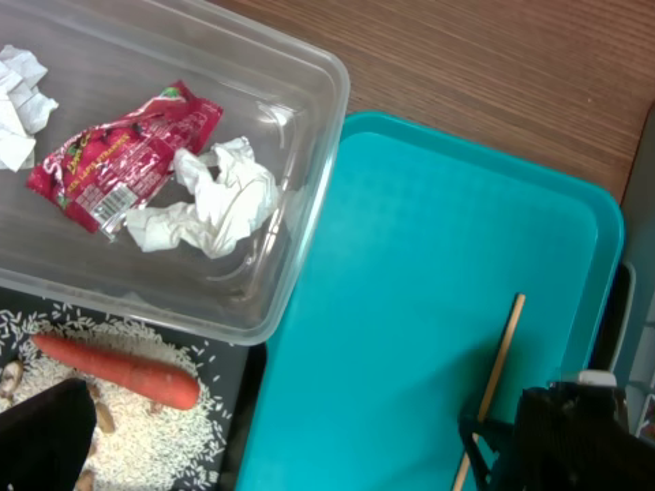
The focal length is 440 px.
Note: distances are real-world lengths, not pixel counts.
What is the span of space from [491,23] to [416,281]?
0.786ft

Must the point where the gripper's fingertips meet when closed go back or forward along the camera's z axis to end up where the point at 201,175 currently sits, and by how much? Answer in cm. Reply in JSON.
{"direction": "forward", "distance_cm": 21.3}

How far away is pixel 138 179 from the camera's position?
325mm

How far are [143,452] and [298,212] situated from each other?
0.237 meters

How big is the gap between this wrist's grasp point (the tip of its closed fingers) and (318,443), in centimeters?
32.5

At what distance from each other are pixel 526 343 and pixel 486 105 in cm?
22.4

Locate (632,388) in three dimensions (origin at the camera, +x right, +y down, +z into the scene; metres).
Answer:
(0.261, 0.122, 0.389)

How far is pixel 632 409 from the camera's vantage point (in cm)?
38.8

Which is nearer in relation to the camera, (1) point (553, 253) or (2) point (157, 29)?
(2) point (157, 29)

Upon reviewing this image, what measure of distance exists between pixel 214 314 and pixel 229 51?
0.625ft

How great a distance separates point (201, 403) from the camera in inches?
14.17

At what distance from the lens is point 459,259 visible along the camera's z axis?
40.7 centimetres

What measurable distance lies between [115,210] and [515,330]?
364 millimetres

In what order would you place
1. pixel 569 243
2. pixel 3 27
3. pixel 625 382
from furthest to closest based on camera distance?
1. pixel 569 243
2. pixel 625 382
3. pixel 3 27

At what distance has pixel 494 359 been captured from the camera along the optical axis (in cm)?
42.0

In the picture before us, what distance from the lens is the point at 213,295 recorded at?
355mm

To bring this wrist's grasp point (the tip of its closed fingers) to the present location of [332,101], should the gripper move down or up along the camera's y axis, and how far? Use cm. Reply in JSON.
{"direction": "up", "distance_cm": 12.3}

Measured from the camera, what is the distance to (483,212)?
40.8 cm

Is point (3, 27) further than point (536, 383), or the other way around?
point (536, 383)

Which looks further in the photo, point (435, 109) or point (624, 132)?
point (624, 132)

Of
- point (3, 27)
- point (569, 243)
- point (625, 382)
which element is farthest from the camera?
point (569, 243)

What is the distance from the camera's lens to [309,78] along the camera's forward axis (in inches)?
11.81

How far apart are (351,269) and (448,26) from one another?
229mm

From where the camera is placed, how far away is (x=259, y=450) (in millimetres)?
376

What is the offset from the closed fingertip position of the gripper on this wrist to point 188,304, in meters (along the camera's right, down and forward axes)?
(-0.102, 0.012, 0.243)

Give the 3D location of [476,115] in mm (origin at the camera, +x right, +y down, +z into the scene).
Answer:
(133, -117, 403)

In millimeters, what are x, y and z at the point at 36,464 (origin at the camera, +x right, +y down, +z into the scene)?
(-51, 39, 75)
